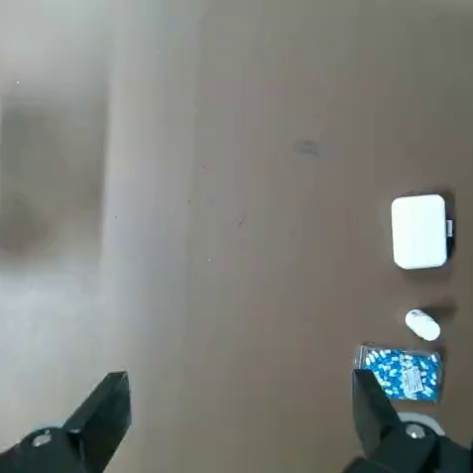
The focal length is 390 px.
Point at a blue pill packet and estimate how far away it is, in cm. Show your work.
Pixel: (408, 374)
Edge pixels: (395, 400), (400, 349)
Size in the image = √((400 - 395)² + (400 - 349)²) = 51 px
Real size ≈ 8.3 cm
Depth = focal length × real size / size in the image = 390 × 8.3 / 51 = 63.5 cm
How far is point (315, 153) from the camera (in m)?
0.59
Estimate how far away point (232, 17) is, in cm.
56.2
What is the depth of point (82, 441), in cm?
10.6
